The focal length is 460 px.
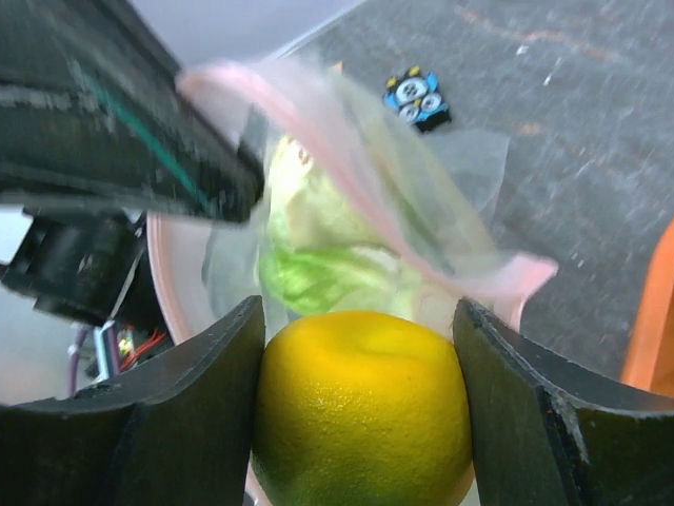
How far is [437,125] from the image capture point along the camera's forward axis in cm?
42.9

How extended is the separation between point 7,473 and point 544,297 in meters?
0.343

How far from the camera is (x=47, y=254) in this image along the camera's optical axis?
32.7 cm

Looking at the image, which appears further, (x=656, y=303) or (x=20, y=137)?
(x=656, y=303)

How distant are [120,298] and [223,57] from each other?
38.2cm

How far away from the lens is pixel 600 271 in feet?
1.067

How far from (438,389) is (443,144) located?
0.337 meters

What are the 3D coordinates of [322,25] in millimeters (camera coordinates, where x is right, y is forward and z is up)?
(-16, 548, 273)

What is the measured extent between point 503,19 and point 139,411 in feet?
1.668

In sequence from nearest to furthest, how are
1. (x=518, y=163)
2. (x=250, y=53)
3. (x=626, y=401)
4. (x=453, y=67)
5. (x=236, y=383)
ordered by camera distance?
(x=626, y=401) → (x=236, y=383) → (x=518, y=163) → (x=453, y=67) → (x=250, y=53)

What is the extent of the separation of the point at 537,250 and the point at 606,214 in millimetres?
59

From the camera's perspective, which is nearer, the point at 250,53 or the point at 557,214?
the point at 557,214

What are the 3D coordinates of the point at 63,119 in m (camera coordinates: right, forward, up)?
(-0.054, 0.093, 0.026)

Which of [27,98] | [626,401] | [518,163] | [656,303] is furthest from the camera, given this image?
[518,163]

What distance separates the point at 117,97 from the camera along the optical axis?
8.9cm

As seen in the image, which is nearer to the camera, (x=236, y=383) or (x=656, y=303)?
(x=236, y=383)

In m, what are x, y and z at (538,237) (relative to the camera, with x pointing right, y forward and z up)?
(0.161, 0.352, 0.012)

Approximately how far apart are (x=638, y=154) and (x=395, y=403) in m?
0.349

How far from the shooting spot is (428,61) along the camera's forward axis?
0.465m

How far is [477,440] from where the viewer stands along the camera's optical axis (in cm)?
11.6

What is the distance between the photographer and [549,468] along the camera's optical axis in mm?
71

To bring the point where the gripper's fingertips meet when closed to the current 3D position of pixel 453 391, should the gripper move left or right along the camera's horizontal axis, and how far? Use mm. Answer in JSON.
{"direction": "right", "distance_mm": 23}

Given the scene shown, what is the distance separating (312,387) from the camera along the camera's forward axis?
0.387 feet

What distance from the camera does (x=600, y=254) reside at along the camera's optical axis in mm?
330

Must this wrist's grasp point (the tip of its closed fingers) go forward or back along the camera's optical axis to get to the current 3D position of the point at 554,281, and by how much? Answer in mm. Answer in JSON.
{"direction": "forward", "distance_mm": 185}

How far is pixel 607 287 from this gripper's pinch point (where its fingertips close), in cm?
25.5

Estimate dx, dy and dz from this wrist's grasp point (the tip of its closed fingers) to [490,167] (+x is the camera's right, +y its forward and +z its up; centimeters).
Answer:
(12.7, 24.3, 9.3)
